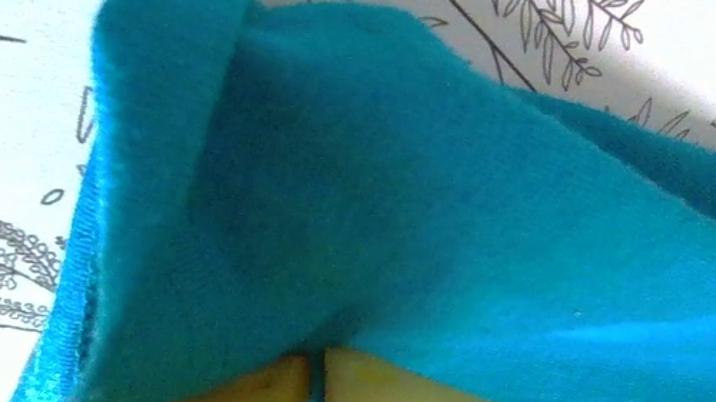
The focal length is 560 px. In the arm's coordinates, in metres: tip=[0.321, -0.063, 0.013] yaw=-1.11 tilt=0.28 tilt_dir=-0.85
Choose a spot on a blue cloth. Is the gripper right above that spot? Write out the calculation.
Blue cloth: at (310, 182)
Spot straight below the gripper: (310, 376)
Error right in the picture ≈ -0.001 m
Error up in the picture ≈ 0.038 m
Picture right, in the arm's axes = (cos(yaw), sin(yaw)) = (cos(-1.11), sin(-1.11)) = (0.445, -0.896)
Picture up, in the arm's axes = (-sin(yaw), cos(yaw)) = (0.896, 0.445)
Move = error right × picture right + error up × picture up = -0.001 × (0.445, -0.896) + 0.038 × (0.896, 0.445) = (0.034, 0.018) m
Target = tip + move = (0.321, -0.063) + (0.034, 0.018) = (0.355, -0.045) m
Distance to move = √(0.034² + 0.018²) = 0.038 m
Lined up (within 0.02 m)? 0.038 ≥ 0.02, so no
